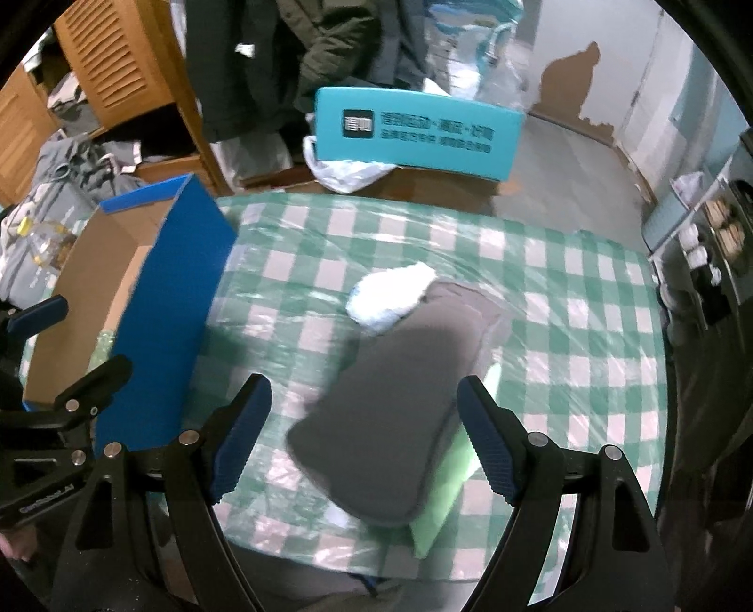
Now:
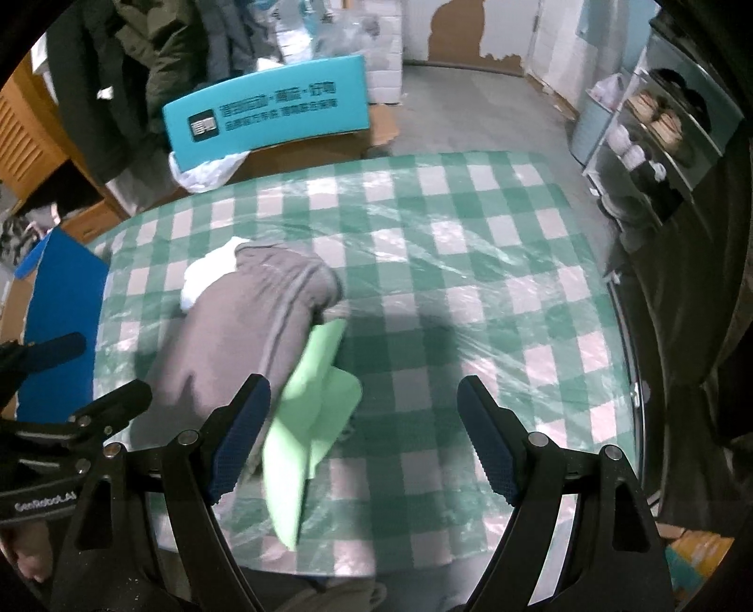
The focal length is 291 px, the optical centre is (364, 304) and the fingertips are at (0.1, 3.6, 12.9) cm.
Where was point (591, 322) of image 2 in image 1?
[652, 403]
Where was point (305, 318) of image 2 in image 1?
[489, 361]
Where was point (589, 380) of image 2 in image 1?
[641, 447]
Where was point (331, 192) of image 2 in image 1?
[499, 245]
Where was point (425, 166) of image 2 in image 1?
[570, 246]
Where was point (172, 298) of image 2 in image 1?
[323, 296]
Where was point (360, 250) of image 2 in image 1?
[516, 306]
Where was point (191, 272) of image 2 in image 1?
[370, 283]
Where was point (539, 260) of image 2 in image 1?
[630, 347]
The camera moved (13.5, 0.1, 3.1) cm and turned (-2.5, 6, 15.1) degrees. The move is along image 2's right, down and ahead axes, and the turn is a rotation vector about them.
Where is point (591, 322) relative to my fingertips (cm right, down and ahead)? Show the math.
In image 1: (652, 403)
Lens distortion: too large to triangulate
Estimated depth: about 21.7 cm
Right of the camera: about 21.9 cm
Down from the camera: about 1.7 cm
Offset = (right, down, depth) - fingertips = (21.9, 1.7, 21.7) - (0.1, 3.6, 12.9) = (21.8, -1.9, 8.8) cm
Would closing now pinch that exact spot? no
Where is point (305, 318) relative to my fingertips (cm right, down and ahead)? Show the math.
In image 1: (489, 361)
Lens distortion: too large to triangulate
Estimated depth: about 21.3 cm
Right of the camera = (x - centre x) * depth / focal length = (305 - 364) * 21.3 / 291 = -4.3 cm
Down from the camera = (y - centre y) * depth / focal length = (318 - 304) * 21.3 / 291 = 1.0 cm
Offset = (right, down, depth) - fingertips = (-4.3, 1.0, 21.3) - (0.1, 3.6, 12.9) = (-4.4, -2.6, 8.4) cm
Would closing now pinch that exact spot? no
